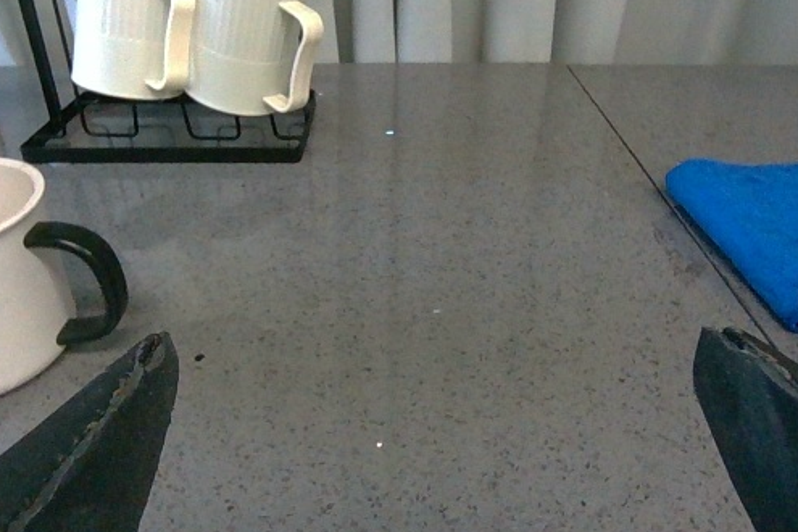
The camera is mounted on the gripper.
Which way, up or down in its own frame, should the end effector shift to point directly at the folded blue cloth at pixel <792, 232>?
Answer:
It's down.
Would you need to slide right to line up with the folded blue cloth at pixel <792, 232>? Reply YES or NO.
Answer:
YES
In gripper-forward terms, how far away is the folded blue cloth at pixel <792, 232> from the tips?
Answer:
Roughly 24 centimeters ahead of the tips.
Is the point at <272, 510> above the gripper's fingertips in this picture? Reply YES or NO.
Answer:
NO.
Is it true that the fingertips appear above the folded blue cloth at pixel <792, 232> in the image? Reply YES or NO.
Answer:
NO.
